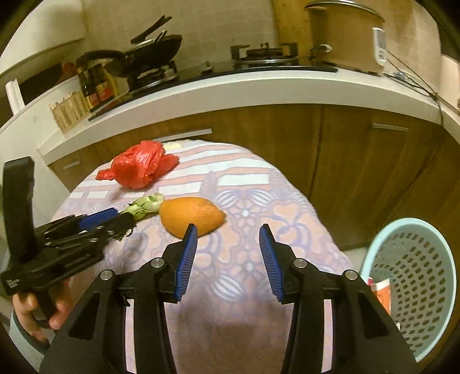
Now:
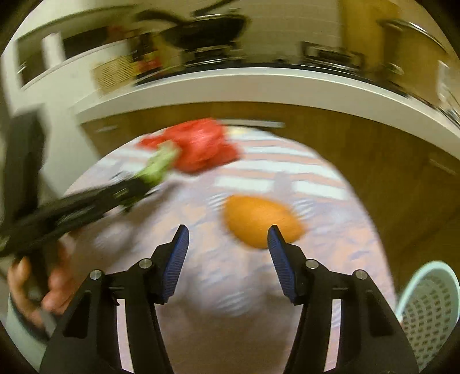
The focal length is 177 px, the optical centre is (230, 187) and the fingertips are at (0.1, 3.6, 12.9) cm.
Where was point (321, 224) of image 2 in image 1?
[243, 208]
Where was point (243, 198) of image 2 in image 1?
[171, 201]
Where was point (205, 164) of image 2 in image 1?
[149, 180]
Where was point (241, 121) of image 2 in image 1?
[177, 135]
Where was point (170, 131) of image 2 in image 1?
[120, 158]
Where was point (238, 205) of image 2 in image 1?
[168, 207]
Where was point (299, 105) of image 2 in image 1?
[223, 109]
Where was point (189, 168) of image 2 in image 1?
[137, 186]
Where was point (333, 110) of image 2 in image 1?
[258, 104]
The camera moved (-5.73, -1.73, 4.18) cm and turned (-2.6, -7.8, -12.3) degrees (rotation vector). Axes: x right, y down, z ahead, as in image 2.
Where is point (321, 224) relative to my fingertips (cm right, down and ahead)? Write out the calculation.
Same point in image 1: (243, 208)
Lens distortion: too large to triangulate
Depth by eye ≈ 17.0 cm
Right of the camera ≈ 9.8 cm
Down from the camera ≈ 4.0 cm
From the fingertips = (right, down, depth) - fingertips = (9.8, 4.0, 17.0) - (0.1, 3.6, 12.9) = (9.7, 0.4, 4.1) cm
Between the fingers? no
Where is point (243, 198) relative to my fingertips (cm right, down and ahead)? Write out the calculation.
Same point in image 1: (171, 201)
Lens distortion: small
Corrected for the turn = (171, 201) rotated by (2.6, 7.8, 12.3) degrees = (196, 183)
Parallax in x = 196 - 243 = -47 px
Pixels from centre = 196 - 230 = -34 px
Depth = (focal length * move right - pixels from centre * move ahead) / parallax = (177 * (-5.73) - (-34) * 4.18) / (-47) = (-1014.21 - (-142.12)) / (-47) = -872.09 / (-47) = 18.6 cm
Right of the camera = (x - centre x) * depth / focal length = (243 - 230) * 18.6 / 177 = 1.4 cm
Down from the camera = (y - centre y) * depth / focal length = (198 - 187) * 18.6 / 177 = 1.2 cm
From the fingertips = (right, down, depth) - fingertips = (1.4, 1.2, 18.6) - (0.1, 3.6, 12.9) = (1.3, -2.4, 5.7) cm
Between the fingers? no
